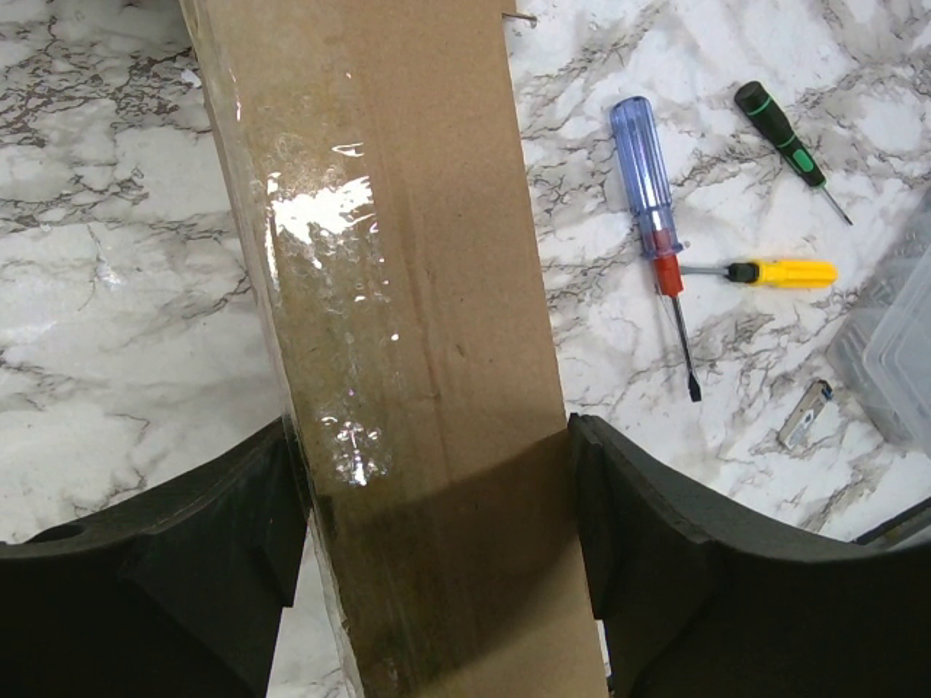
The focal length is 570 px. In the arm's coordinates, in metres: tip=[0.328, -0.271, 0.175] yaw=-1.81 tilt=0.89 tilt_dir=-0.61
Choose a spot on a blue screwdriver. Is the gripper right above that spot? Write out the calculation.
Blue screwdriver: pixel (632, 117)
Going straight down, the gripper lands at: (444, 428)
Gap right in the image ≈ 0.173 m
Gap up in the image ≈ 0.149 m
Image right, in the arm's axes = (cos(yaw), sin(yaw)) = (cos(-1.81), sin(-1.81)) = (-0.237, -0.972)
Image up, in the arm's axes = (-sin(yaw), cos(yaw)) = (0.972, -0.237)
Move = gap right · image right + gap up · image up = 0.173 · (-0.237, -0.972) + 0.149 · (0.972, -0.237) = (0.104, -0.203) m
New position = tip + move = (0.328, -0.271) + (0.104, -0.203) = (0.432, -0.474) m
Distance to move = √(0.104² + (-0.203)²) = 0.228 m
Lined up (within 0.02 m)? 0.228 ≥ 0.02, so no
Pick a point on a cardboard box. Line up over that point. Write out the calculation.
Cardboard box: pixel (364, 112)
Going straight down, the gripper lands at: (444, 428)
Gap right in the image ≈ -0.027 m
Gap up in the image ≈ 0.069 m
Image right, in the arm's axes = (cos(yaw), sin(yaw)) = (cos(-1.81), sin(-1.81)) = (-0.237, -0.972)
Image up, in the arm's axes = (-sin(yaw), cos(yaw)) = (0.972, -0.237)
Move = gap right · image right + gap up · image up = -0.027 · (-0.237, -0.972) + 0.069 · (0.972, -0.237) = (0.073, 0.010) m
New position = tip + move = (0.328, -0.271) + (0.073, 0.010) = (0.401, -0.261) m
Distance to move = √(0.073² + 0.010²) = 0.074 m
Lined up already (within 0.02 m)? 0.074 ≥ 0.02, so no
